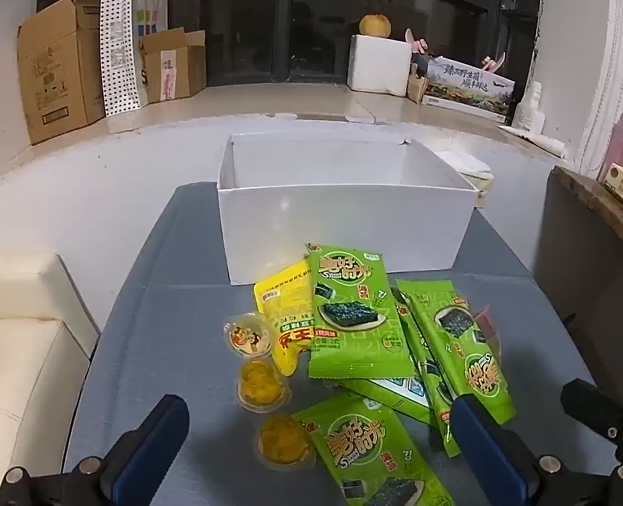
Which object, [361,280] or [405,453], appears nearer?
[405,453]

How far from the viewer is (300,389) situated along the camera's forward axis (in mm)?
254

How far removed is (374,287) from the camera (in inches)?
10.64

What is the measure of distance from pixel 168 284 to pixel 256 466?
237 millimetres

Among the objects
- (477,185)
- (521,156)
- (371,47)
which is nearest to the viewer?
(477,185)

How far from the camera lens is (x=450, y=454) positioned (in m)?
0.186

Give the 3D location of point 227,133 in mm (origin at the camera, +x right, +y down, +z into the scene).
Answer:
(-152, -222, 536)

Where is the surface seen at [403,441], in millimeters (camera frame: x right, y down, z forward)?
(71, 142, 204)

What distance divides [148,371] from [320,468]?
0.180 meters

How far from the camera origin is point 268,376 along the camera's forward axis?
0.239 m

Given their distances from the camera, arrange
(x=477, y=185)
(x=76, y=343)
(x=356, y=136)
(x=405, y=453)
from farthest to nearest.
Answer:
(x=76, y=343), (x=477, y=185), (x=356, y=136), (x=405, y=453)

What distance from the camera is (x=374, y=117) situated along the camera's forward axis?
54.8cm

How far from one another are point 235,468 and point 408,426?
0.146 m

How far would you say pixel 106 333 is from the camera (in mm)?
287

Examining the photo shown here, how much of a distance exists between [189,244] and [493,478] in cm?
42.6

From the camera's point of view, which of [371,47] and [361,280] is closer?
[361,280]

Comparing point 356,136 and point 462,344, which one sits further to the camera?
point 356,136

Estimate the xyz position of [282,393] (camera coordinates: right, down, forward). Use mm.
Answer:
(-25, 118, 248)

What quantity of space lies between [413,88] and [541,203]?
0.468 meters

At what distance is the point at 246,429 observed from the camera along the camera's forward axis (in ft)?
0.723

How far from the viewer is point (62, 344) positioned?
0.606 meters

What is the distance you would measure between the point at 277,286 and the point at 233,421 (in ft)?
0.505

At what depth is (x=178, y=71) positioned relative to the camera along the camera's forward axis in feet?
2.315
